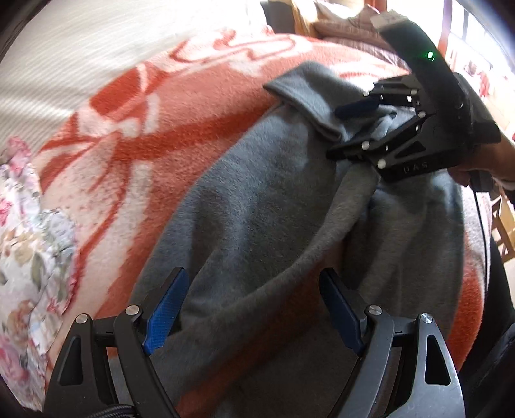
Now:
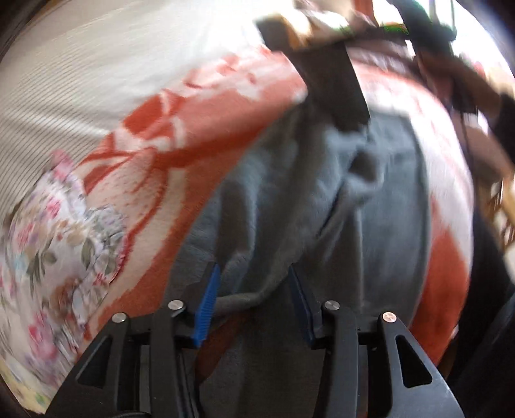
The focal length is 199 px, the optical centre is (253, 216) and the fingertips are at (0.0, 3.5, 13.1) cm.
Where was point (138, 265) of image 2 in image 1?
[91, 297]
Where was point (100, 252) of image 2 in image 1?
[51, 270]
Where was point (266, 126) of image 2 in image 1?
[263, 107]
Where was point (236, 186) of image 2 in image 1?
[216, 190]
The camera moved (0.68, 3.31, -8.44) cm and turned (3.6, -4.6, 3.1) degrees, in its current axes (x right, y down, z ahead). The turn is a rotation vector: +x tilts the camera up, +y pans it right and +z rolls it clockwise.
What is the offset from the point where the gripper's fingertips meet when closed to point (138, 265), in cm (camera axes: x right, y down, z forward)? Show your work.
Same point in image 1: (91, 297)
Lens distortion: too large to triangulate
Estimated depth ≈ 22.9 cm
Right of the camera ≈ -15.4 cm
Down from the camera ≈ 6.5 cm
Offset = (right, down, depth) − fingertips = (-15.4, 6.5, 22.9) − (0.0, 3.5, 13.1) = (-15.4, 3.0, 9.8) cm
Between the fingers? no
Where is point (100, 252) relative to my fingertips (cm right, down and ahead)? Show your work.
Same point in image 1: (51, 270)
Lens distortion: too large to triangulate
Estimated depth ≈ 23.7 cm
Right of the camera ≈ -23.7 cm
Down from the camera ≈ 5.5 cm
Offset = (right, down, depth) − fingertips = (-23.7, 5.5, 23.7) − (0.0, 3.5, 13.1) = (-23.7, 2.0, 10.6) cm
Between the fingers? no
